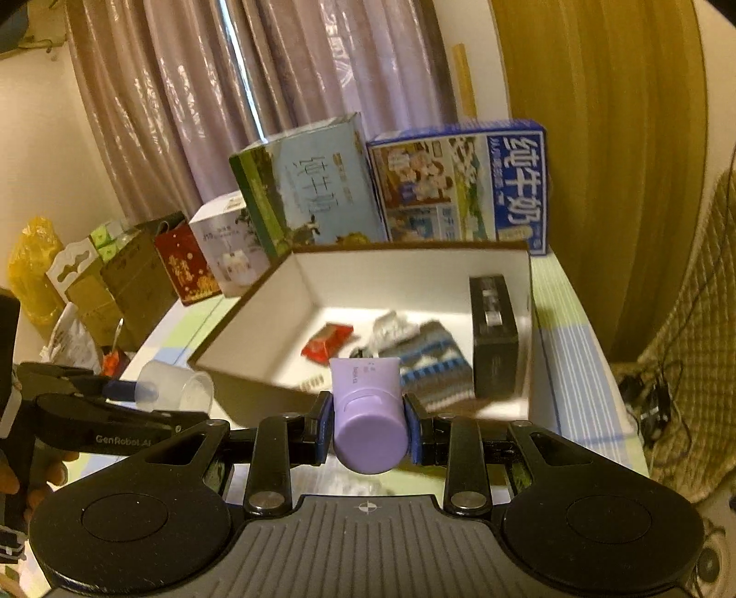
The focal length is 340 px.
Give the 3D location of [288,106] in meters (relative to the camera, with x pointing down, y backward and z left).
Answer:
(-0.863, -1.187, 0.323)

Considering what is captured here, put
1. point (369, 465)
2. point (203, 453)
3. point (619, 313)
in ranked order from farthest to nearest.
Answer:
point (619, 313), point (369, 465), point (203, 453)

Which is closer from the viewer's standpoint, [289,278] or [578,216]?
[289,278]

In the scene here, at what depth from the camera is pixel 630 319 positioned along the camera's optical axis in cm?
70.7

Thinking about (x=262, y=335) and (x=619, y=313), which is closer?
(x=262, y=335)

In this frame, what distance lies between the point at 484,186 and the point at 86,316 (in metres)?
1.37

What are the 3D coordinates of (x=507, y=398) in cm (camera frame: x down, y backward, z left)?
(8.5, -33.9, -14.9)

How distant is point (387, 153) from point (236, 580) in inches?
21.11

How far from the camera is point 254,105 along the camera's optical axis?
1.17 metres

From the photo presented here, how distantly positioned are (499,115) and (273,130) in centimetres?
102.0

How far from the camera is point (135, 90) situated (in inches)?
43.18

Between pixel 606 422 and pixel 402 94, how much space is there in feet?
4.30

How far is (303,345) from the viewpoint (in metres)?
0.50

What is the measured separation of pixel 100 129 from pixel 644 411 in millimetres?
2463

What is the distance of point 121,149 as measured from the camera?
134.2 cm

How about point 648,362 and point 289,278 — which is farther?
point 648,362

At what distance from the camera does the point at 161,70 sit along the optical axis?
104.8cm

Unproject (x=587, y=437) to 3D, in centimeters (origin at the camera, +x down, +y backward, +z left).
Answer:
(12.1, -28.3, -22.3)

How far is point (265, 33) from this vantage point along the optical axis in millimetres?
974

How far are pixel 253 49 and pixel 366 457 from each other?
1.52 metres

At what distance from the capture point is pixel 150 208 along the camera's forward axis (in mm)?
1572

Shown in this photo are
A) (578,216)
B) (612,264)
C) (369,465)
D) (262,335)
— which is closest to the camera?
(369,465)

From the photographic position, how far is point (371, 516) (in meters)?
0.05
